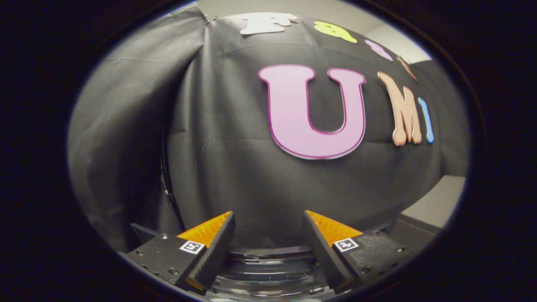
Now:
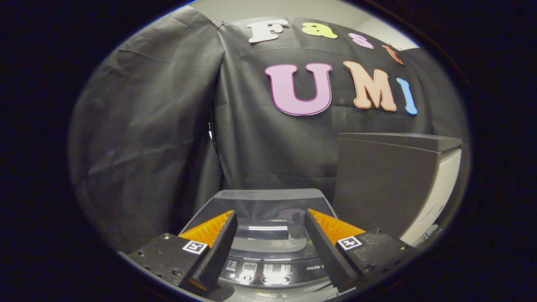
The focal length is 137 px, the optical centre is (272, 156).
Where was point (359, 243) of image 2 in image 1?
on the gripper
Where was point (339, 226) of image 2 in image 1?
on the gripper
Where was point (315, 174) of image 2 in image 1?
hidden
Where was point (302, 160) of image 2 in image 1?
hidden
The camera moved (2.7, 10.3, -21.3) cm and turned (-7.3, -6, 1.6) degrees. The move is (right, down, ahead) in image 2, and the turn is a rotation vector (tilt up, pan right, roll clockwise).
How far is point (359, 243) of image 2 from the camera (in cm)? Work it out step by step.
Match in image 1: it moves with the camera, so can't triangulate
Depth ≈ 5.6 cm
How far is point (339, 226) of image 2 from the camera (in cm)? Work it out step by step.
Match in image 1: it moves with the camera, so can't triangulate
Depth ≈ 9.4 cm
